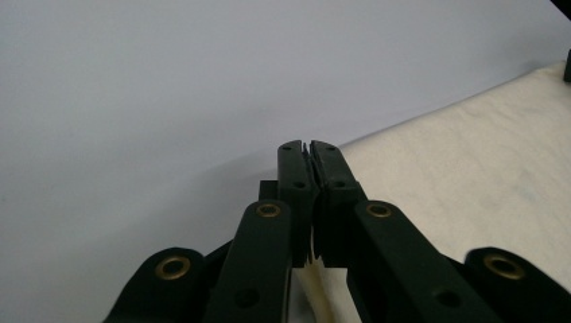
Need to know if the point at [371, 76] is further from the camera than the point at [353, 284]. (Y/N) Y
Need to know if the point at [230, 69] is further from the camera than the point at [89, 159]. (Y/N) Y
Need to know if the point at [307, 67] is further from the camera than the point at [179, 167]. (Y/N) Y
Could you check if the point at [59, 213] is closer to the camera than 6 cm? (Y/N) N
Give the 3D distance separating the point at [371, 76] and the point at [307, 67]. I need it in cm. 4.2 cm
